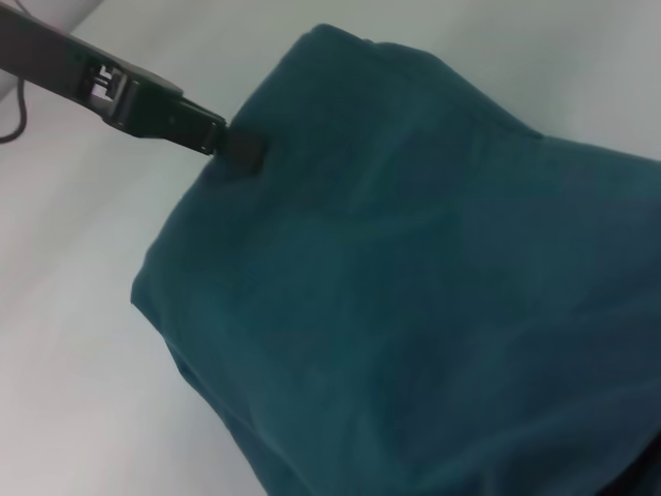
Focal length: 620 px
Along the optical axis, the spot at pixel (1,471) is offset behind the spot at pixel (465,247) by 5.7 cm.
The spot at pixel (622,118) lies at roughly 31.2 cm from the camera.
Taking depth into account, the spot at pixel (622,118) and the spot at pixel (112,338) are 31.4 cm apart.
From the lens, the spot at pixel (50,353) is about 40.8 cm away.
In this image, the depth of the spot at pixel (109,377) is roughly 37.1 cm.
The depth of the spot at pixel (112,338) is 38.9 cm.
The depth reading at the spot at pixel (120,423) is 34.6 cm.
